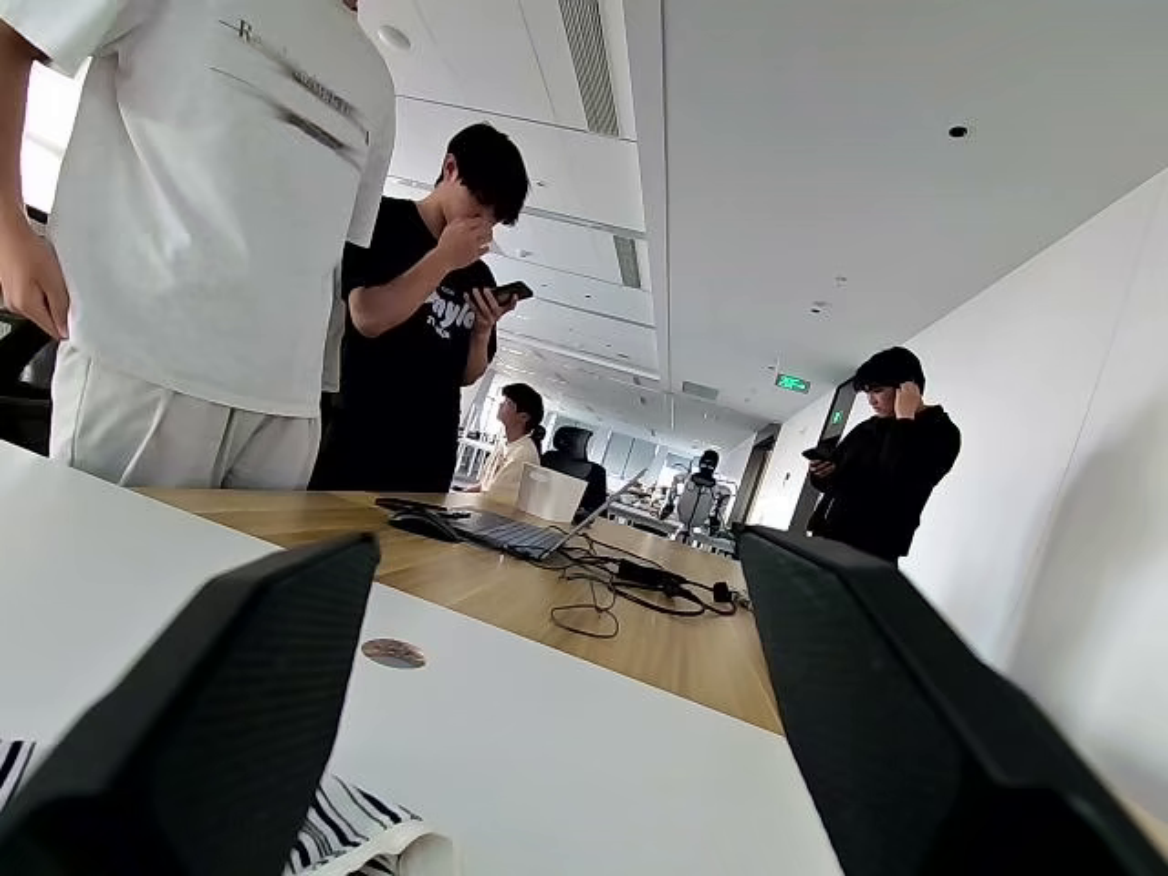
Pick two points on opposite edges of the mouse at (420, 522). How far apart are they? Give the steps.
True span ~ 8.9 cm
Opposite edges: (394, 516), (454, 531)
Span in the image = sqrt((454 - 394)**2 + (531 - 516)**2) = 62 px
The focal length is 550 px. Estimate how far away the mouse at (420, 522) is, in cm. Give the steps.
Depth = focal length * true span / span in the image = 550 * 8.9 / 62 = 79.0 cm
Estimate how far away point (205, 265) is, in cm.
69.0
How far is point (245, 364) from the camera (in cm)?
75.2
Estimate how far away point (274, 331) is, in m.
0.773
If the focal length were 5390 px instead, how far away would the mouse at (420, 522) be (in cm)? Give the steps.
Depth = focal length * true span / span in the image = 5390 * 8.9 / 62 = 773.7 cm
